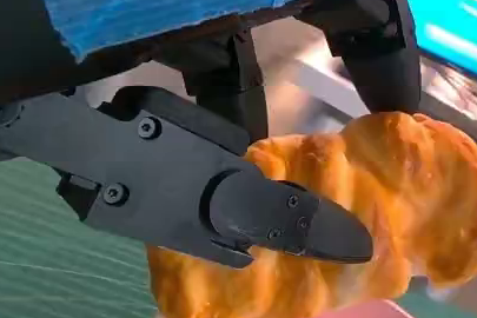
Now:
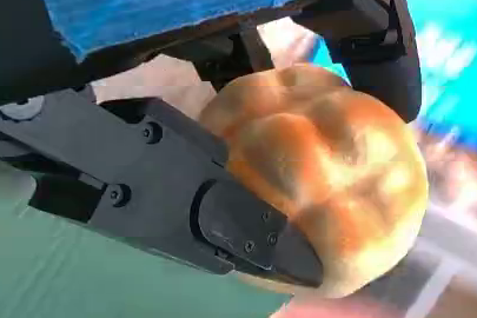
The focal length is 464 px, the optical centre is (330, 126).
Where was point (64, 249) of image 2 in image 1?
[40, 192]
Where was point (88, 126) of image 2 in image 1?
on the gripper
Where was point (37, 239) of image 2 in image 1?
[12, 180]
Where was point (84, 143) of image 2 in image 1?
on the gripper
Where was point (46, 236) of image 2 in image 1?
[24, 177]
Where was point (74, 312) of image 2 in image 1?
[34, 260]
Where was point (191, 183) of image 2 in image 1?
on the gripper
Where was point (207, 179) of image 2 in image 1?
on the gripper
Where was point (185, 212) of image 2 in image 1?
on the gripper
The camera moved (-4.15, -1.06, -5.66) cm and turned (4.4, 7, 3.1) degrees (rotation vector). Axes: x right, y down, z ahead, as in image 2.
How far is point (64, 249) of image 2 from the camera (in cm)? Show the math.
Match in image 1: (40, 192)
Lens distortion: small
Without the rotation = (40, 192) rotated by (-4.4, -7, -3.1) degrees = (-46, 256)
Parallax in x = -46 - 64 = -110 px
Pixels from centre = -46 - 330 = -376 px
Depth = (focal length * move right - pixels from centre * move ahead) / parallax = (464 * (-4.15) - (-376) * (-5.66)) / (-110) = (-1925.6 - 2128.16) / (-110) = -4053.76 / (-110) = 36.9 cm
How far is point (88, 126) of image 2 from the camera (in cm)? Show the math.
Match in image 1: it moves with the camera, so can't triangulate
Depth ≈ 7.0 cm
